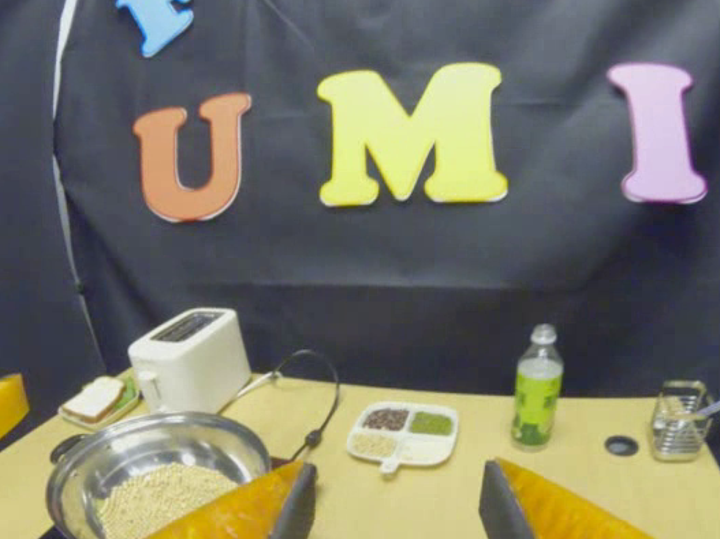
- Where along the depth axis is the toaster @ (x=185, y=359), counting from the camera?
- Approximately 0.654m.
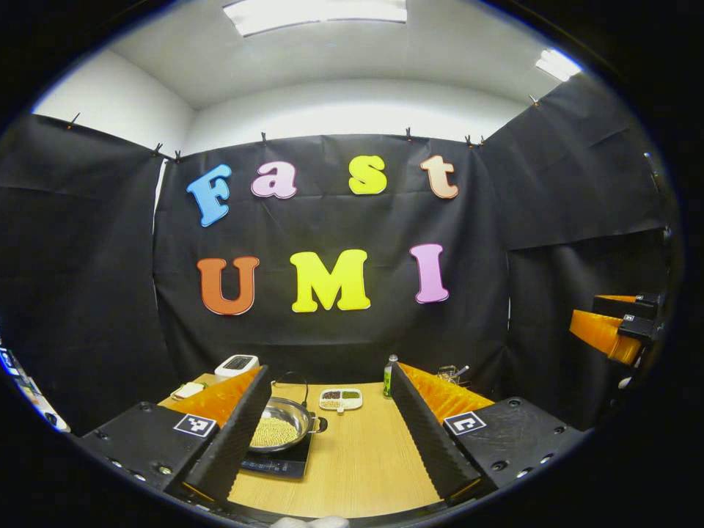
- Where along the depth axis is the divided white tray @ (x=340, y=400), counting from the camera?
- Approximately 0.689m.
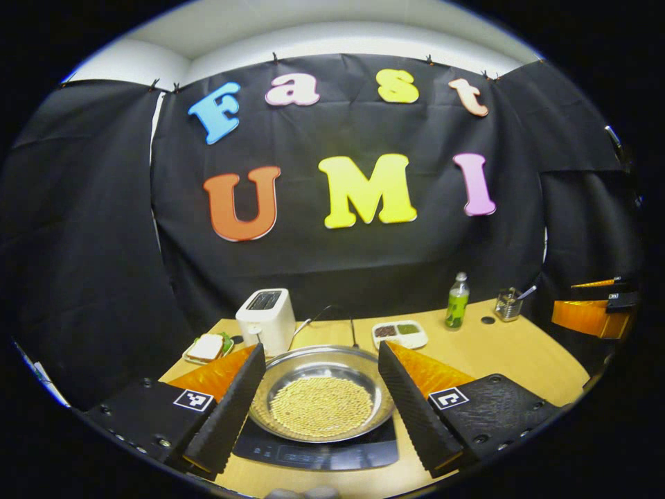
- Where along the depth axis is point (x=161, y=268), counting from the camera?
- Approximately 0.687m.
